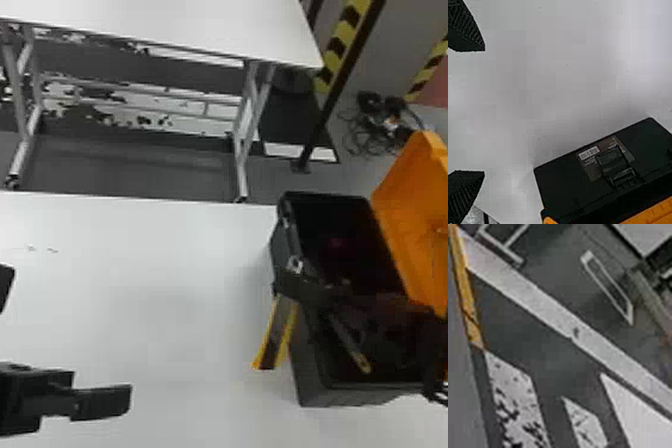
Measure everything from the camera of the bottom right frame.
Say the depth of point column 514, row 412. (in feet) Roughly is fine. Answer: 8ft
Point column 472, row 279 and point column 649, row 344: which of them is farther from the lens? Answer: Point column 649, row 344
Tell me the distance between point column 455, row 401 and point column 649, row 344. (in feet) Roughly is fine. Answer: 14ft
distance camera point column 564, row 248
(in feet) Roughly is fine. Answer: 19ft
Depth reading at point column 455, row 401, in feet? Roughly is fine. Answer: 7ft
